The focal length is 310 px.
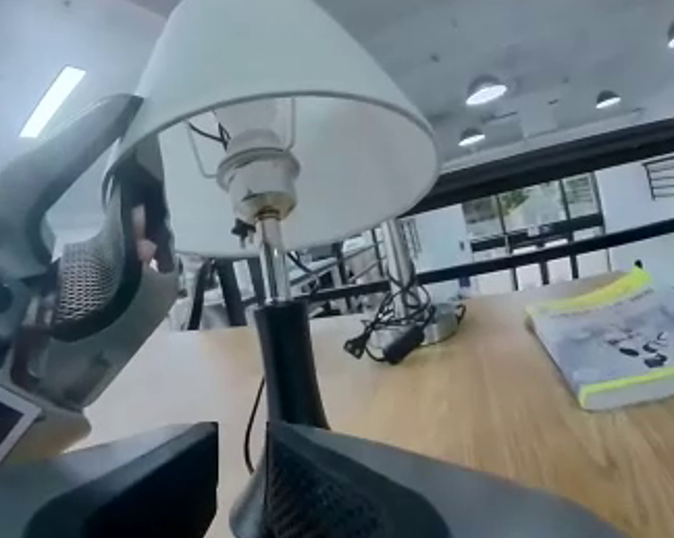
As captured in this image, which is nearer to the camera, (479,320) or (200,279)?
(479,320)

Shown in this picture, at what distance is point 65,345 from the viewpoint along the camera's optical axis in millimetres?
77

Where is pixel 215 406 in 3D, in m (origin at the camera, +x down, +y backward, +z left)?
(0.191, -0.386, 0.157)

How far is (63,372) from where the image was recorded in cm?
7.8

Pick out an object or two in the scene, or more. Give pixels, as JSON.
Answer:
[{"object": "bundled black cable", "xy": [408, 327]}, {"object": "shade", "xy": [286, 86]}, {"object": "black stem", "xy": [286, 366]}]

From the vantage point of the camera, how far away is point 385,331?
477 mm

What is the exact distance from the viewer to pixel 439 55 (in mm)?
4276

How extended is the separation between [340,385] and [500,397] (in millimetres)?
184

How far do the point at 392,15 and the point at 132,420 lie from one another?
4.609 m

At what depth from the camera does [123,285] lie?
92 mm

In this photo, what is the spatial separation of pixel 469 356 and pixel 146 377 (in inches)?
22.74

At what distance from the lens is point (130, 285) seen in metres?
0.093

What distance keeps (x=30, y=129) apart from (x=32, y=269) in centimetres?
371.4

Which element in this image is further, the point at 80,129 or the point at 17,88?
the point at 17,88

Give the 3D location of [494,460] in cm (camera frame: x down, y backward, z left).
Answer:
(13.6, -21.5, -12.3)

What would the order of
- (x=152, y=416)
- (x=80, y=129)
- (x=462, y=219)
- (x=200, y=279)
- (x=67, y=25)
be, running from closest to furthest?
(x=80, y=129) → (x=152, y=416) → (x=200, y=279) → (x=67, y=25) → (x=462, y=219)

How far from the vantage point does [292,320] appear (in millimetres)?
166

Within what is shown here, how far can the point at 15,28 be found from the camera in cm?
143.9
